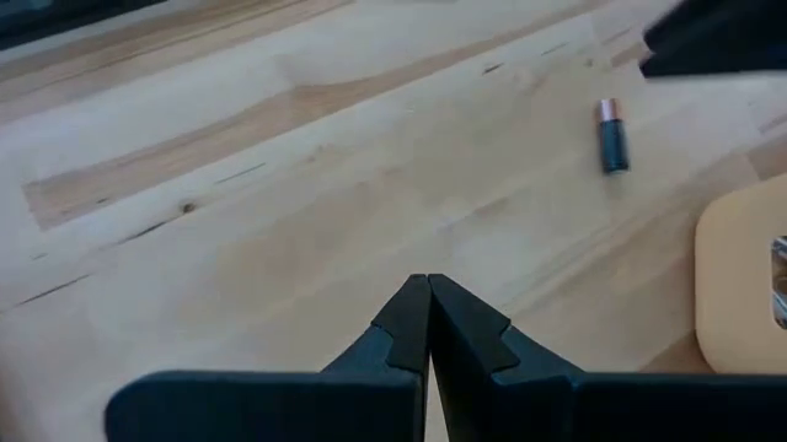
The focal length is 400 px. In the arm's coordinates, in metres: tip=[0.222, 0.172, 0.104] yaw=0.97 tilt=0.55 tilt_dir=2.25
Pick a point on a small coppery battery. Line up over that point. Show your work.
Small coppery battery: at (610, 122)
Spot straight below the gripper: (380, 294)
Error right in the image ≈ 0.154 m
Error up in the image ≈ 0.112 m
Image right, in the arm's axes = (cos(yaw), sin(yaw)) = (cos(0.97), sin(0.97)) = (0.565, 0.825)
Image up, in the arm's axes = (-sin(yaw), cos(yaw)) = (-0.825, 0.565)
Move = error right * image right + error up * image up = 0.154 * (0.565, 0.825) + 0.112 * (-0.825, 0.565) = (-0.005, 0.190) m
New position = tip + move = (0.222, 0.172) + (-0.005, 0.190) = (0.217, 0.362) m
Length of the move = sqrt((-0.005)^2 + 0.190^2) = 0.190 m
Lined up already (within 0.02 m)? 0.190 >= 0.02, so no
